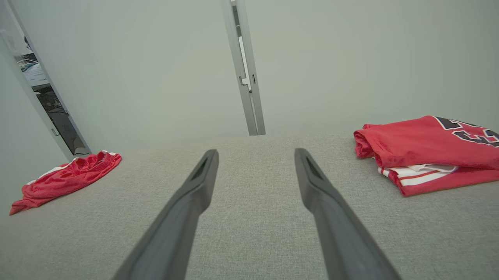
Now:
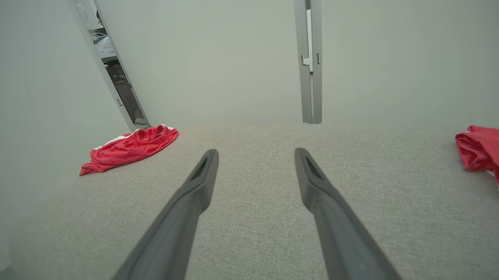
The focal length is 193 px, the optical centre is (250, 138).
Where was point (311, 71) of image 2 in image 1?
[250, 90]
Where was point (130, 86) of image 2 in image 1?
[67, 114]
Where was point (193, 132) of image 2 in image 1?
[138, 155]
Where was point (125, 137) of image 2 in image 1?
[62, 167]
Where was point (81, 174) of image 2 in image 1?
[12, 213]
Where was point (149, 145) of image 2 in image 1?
[89, 173]
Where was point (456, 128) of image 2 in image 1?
[356, 127]
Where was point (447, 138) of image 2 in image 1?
[349, 136]
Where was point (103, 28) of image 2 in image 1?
[32, 54]
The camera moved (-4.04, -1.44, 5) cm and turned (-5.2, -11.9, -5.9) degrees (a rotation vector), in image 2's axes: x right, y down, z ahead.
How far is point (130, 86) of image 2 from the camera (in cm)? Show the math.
Match in image 1: (67, 114)
Lens distortion: too large to triangulate
Estimated depth ≈ 115.1 cm
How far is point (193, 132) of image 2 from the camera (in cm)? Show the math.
Match in image 1: (138, 155)
Lens distortion: small
Without the rotation = (138, 155) rotated by (5.2, 11.9, 5.9) degrees = (186, 128)
Disparity in x = 186 - 193 = -7 px, too small to triangulate
Estimated depth ≈ 58.1 cm
